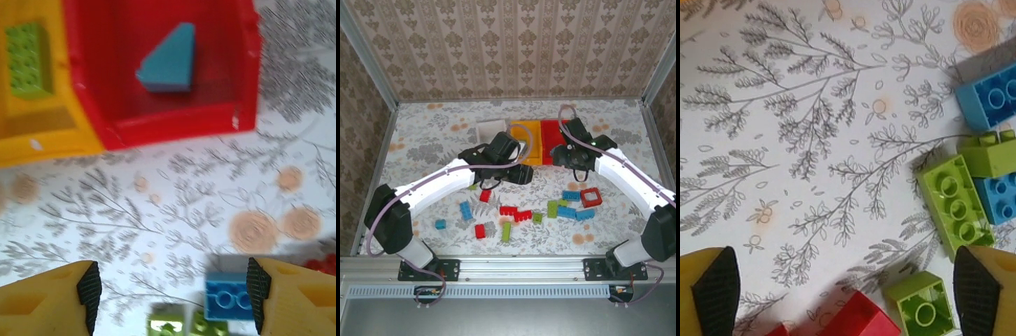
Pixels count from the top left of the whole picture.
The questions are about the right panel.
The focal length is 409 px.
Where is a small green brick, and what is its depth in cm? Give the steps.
Pixel: (921, 309)
Edges: (901, 318), (945, 299)
Apparent size = √((945 - 901)² + (318 - 299)²) = 48 px
Real size ≈ 2.9 cm
Depth = focal length · real size / apparent size = 409 · 2.9 / 48 = 24.7 cm
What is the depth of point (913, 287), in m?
0.238
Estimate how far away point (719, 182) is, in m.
0.223
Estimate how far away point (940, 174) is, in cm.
26.1
